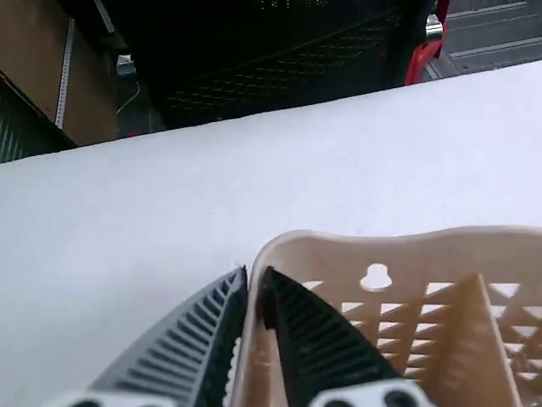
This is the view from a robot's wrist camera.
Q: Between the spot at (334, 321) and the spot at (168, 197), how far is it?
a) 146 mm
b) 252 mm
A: b
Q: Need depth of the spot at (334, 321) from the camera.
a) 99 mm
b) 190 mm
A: a
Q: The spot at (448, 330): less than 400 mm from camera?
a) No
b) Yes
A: b
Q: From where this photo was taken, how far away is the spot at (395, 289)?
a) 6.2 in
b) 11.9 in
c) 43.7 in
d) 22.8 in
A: a
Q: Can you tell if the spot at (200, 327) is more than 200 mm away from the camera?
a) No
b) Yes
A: a
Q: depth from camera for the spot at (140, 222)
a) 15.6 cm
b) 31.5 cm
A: b
